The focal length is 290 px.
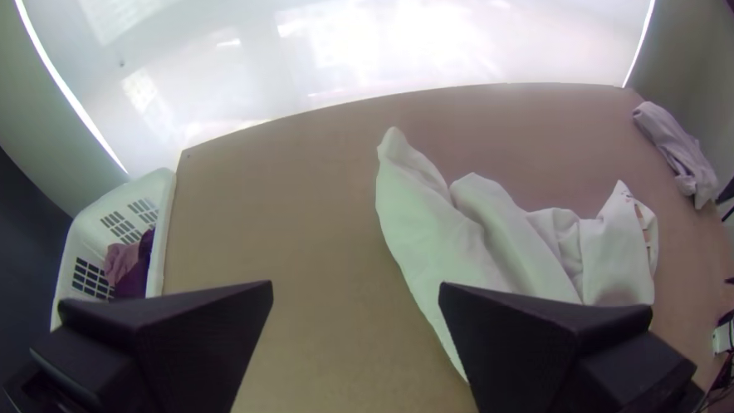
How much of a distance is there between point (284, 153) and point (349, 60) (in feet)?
1.090

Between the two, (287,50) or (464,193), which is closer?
(464,193)

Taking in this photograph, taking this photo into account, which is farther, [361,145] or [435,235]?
[361,145]

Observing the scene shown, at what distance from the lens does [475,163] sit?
39.1 centimetres

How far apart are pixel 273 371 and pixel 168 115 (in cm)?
68.4

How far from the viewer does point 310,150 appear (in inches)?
16.98

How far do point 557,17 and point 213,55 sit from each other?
2.965 feet

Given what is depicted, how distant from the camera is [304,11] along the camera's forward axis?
0.494m

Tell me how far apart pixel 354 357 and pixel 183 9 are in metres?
0.696

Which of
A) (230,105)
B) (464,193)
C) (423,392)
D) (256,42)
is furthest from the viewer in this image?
(230,105)

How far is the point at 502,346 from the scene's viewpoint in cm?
6.5

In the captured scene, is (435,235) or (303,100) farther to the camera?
(303,100)

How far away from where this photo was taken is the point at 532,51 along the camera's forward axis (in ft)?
2.093

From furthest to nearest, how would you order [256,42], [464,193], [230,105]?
1. [230,105]
2. [256,42]
3. [464,193]

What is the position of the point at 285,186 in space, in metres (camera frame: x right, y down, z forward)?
(-0.116, -0.029, 0.396)

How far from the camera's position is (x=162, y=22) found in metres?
0.403

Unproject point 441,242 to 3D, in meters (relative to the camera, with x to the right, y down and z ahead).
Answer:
(0.071, 0.034, 0.266)

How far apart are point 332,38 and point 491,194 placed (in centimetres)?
50.0

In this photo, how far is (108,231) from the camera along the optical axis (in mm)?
487

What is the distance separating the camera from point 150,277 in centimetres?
31.3

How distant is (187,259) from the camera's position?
34.3cm

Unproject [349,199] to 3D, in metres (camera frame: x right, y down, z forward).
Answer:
(-0.023, -0.010, 0.374)

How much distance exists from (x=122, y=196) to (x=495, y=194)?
67.4 cm
